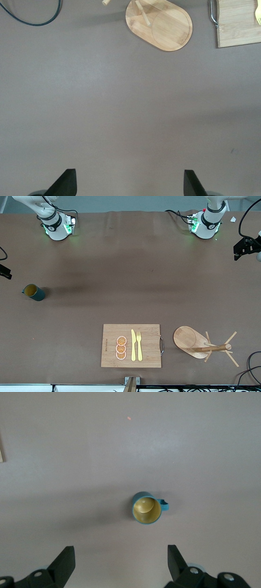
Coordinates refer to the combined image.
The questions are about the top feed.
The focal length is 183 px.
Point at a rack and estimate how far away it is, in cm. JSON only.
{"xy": [166, 25], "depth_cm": 57.3}
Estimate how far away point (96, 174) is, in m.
0.68
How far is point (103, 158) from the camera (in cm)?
66.7
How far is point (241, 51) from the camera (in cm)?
58.9
